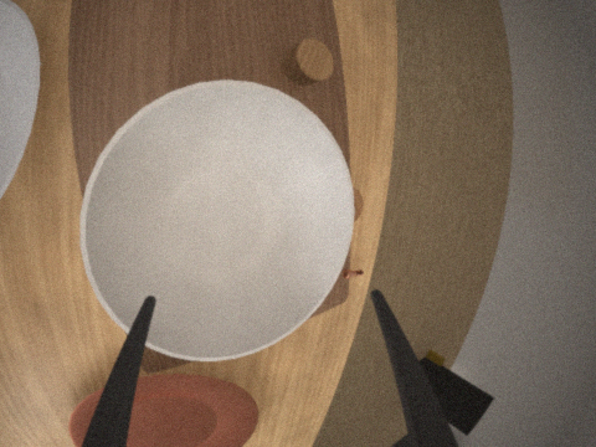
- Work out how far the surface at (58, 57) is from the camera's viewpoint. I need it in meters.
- 0.094 meters
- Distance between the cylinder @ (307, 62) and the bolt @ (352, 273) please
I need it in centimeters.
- 19.0 centimeters
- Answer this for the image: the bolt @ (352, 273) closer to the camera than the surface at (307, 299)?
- Nope
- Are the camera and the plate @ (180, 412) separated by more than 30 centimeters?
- Nope
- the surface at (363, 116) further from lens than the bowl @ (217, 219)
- Yep
